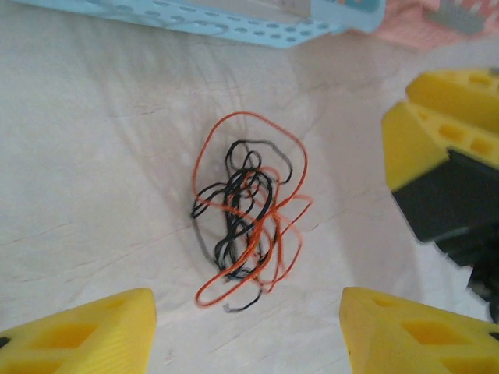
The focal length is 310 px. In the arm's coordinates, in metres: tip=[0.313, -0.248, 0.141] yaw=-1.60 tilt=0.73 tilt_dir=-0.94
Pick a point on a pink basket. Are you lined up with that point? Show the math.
Pink basket: pixel (404, 26)
Spot straight below the gripper: (134, 239)
Gap right in the image ≈ 0.221 m
Gap up in the image ≈ 0.173 m
Image right, in the arm's axes = (cos(yaw), sin(yaw)) = (cos(-1.60), sin(-1.60)) = (-0.029, -1.000)
Image up, in the arm's axes = (-sin(yaw), cos(yaw)) = (1.000, -0.029)
Move = gap right × image right + gap up × image up = 0.221 × (-0.029, -1.000) + 0.173 × (1.000, -0.029) = (0.167, -0.226) m
Target = tip + move = (0.313, -0.248) + (0.167, -0.226) = (0.480, -0.474) m
Length of the move = √(0.167² + (-0.226)²) = 0.281 m
Lined up (within 0.02 m)? 0.281 ≥ 0.02, so no
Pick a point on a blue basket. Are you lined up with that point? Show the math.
Blue basket: pixel (177, 15)
Spot straight below the gripper: (134, 239)
Gap right in the image ≈ 0.016 m
Gap up in the image ≈ 0.131 m
Image right, in the arm's axes = (cos(yaw), sin(yaw)) = (cos(-1.60), sin(-1.60)) = (-0.029, -1.000)
Image up, in the arm's axes = (-sin(yaw), cos(yaw)) = (1.000, -0.029)
Move = gap right × image right + gap up × image up = 0.016 × (-0.029, -1.000) + 0.131 × (1.000, -0.029) = (0.131, -0.020) m
Target = tip + move = (0.313, -0.248) + (0.131, -0.020) = (0.444, -0.268) m
Length of the move = √(0.131² + (-0.020)²) = 0.133 m
Lined up (within 0.02 m)? 0.133 ≥ 0.02, so no
